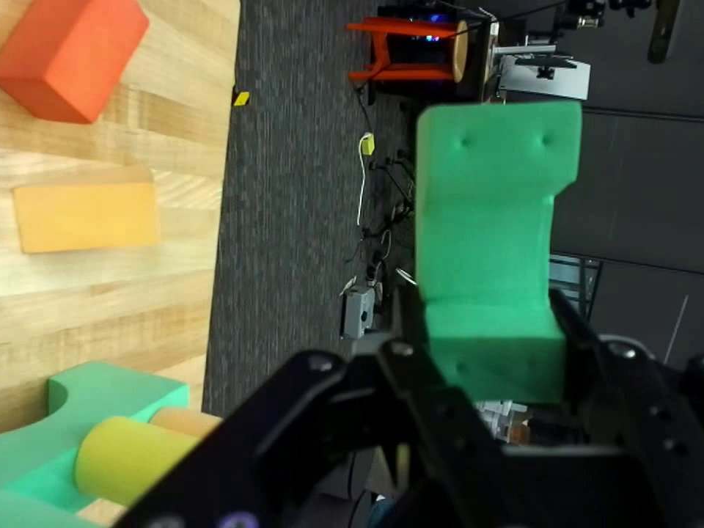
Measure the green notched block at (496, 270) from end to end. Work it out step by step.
Real size ≈ 7.8 cm
Edge pixels: (494, 399), (499, 105)
Apparent size = √((499 - 494)² + (399 - 105)²) = 294 px
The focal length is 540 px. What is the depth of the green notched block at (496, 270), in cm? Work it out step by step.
Distance from the camera = focal length · real size / apparent size = 540 · 7.8 / 294 = 14.3 cm
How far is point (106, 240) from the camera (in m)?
0.31
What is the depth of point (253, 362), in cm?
276.1
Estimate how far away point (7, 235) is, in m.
0.29
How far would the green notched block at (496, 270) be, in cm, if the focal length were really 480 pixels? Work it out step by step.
Distance from the camera = focal length · real size / apparent size = 480 · 7.8 / 294 = 12.7 cm
